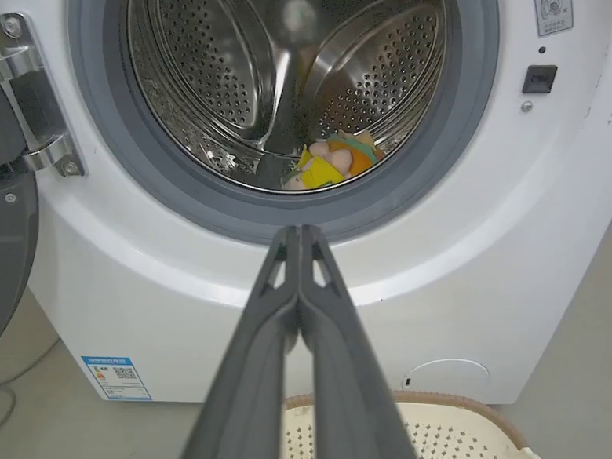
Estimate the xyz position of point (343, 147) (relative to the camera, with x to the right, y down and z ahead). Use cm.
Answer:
(5.8, -13.0, 60.7)

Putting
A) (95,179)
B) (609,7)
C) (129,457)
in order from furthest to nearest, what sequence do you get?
1. (129,457)
2. (95,179)
3. (609,7)

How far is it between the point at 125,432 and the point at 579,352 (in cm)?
74.4

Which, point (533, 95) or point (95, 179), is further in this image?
point (95, 179)

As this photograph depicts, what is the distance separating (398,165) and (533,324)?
0.251 meters

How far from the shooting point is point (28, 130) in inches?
13.16

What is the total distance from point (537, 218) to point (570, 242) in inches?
2.02

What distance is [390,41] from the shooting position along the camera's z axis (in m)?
0.632

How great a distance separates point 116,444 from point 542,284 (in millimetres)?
612

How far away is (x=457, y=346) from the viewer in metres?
0.473

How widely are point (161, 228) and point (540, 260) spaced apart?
391 millimetres

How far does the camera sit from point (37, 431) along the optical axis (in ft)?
1.928

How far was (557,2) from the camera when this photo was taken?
0.265 meters

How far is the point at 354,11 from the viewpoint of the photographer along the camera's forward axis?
1.999 ft

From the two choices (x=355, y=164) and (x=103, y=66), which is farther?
(x=355, y=164)

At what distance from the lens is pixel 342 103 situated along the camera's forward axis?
0.687 m

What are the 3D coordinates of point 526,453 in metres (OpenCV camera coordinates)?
(0.220, 0.225, 0.382)

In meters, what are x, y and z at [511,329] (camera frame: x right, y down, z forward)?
(0.241, 0.119, 0.451)

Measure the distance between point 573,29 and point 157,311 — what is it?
48.5cm

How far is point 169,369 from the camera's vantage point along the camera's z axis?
1.730 feet

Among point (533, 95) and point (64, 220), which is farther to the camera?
point (64, 220)

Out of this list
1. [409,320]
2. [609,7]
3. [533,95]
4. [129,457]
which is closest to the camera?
[609,7]

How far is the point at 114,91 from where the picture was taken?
1.085 ft
